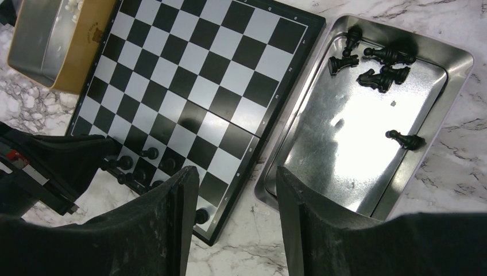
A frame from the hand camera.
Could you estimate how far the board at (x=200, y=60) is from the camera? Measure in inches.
11.8

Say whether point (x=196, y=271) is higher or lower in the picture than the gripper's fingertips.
lower

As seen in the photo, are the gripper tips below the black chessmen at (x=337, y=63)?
yes

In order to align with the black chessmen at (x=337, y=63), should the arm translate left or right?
right

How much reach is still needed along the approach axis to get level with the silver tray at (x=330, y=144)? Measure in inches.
3.3

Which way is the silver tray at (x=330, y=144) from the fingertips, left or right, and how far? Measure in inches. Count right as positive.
+3.8

